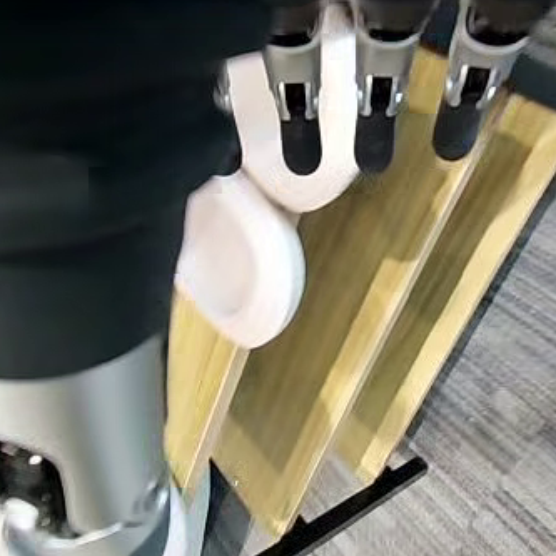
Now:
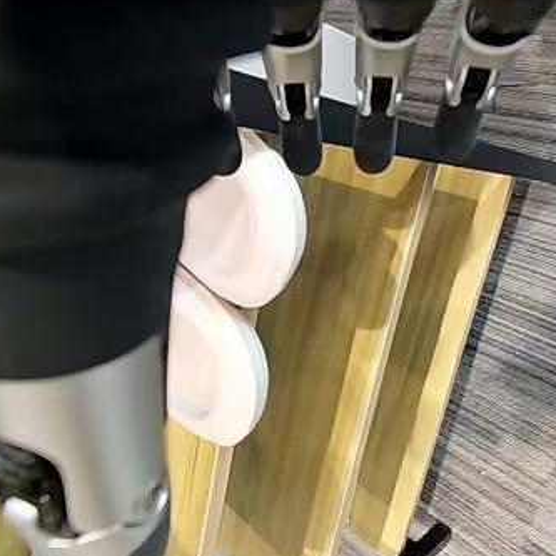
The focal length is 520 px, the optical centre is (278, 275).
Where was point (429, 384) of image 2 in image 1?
[438, 329]
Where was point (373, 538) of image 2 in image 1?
[353, 460]
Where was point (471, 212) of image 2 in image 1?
[523, 159]
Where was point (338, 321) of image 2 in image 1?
[366, 247]
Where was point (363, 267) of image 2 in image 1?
[405, 196]
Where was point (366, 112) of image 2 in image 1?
on the gripper
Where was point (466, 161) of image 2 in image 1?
[543, 97]
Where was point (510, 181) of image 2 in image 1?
out of view
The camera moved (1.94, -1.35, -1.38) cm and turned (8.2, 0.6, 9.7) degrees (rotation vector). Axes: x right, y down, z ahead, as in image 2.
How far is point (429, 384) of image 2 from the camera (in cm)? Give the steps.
Match in image 1: (438, 329)
Lens distortion: small
With the camera's turn undone = (438, 329) rotated by (-8.2, -0.6, -9.7) degrees = (449, 377)
Disparity in x = 449 - 429 = 20 px
Pixels from centre = 449 - 278 = 171 px
Depth = (focal length * move right - pixels from centre * move ahead) / disparity = (520 * 1.94 - 171 * (-1.38)) / 20 = (1008.8 - (-235.98)) / 20 = 1244.78 / 20 = 62.2 cm
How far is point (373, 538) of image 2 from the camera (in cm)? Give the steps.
Match in image 1: (353, 460)
Lens distortion: small
With the camera's turn undone = (353, 460) rotated by (-8.2, -0.6, -9.7) degrees = (390, 532)
Disparity in x = 390 - 373 = 17 px
Pixels from centre = 390 - 278 = 112 px
Depth = (focal length * move right - pixels from centre * move ahead) / disparity = (520 * 1.94 - 112 * (-1.38)) / 17 = (1008.8 - (-154.56)) / 17 = 1163.36 / 17 = 68.4 cm
